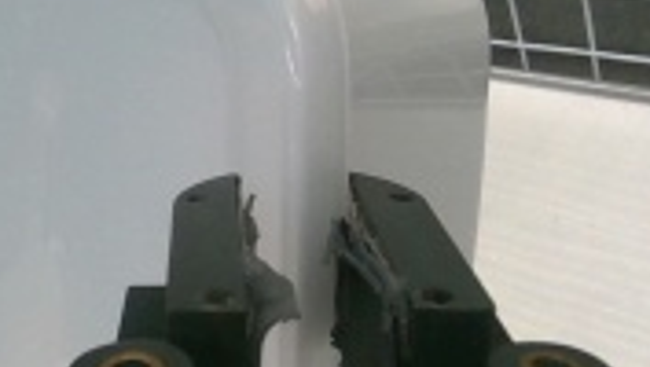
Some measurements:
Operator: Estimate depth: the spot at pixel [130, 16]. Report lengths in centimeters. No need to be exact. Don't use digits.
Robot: Thirteen centimetres
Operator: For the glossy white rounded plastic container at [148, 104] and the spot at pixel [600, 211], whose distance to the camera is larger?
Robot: The spot at pixel [600, 211]
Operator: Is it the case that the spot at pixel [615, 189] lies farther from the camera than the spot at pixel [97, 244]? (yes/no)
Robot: Yes
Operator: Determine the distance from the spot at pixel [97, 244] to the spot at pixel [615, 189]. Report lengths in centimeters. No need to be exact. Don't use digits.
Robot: Sixteen centimetres
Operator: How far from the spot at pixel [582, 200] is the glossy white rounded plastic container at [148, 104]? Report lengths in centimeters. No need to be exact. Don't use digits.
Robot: Sixteen centimetres
